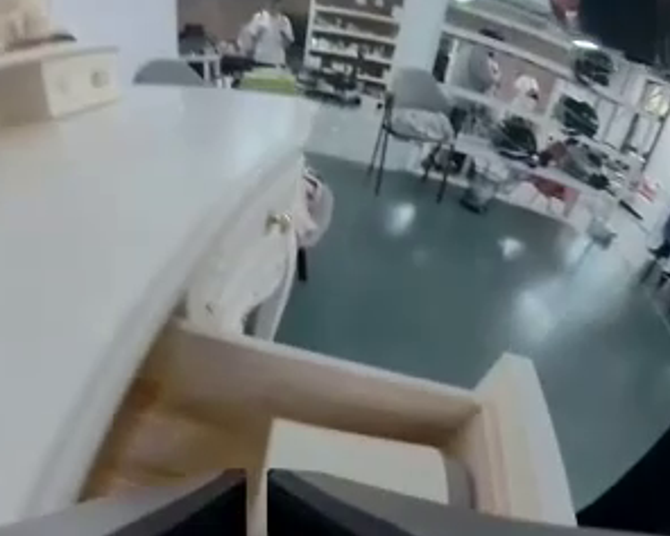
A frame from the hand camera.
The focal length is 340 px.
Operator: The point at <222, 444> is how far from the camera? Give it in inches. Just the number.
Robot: 8.8
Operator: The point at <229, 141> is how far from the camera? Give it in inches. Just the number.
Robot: 12.9
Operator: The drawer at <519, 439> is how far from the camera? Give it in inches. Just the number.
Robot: 7.8
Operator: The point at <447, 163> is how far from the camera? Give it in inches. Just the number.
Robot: 107.4
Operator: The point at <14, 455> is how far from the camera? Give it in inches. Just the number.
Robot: 2.7
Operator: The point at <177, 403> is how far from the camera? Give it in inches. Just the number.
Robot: 9.0
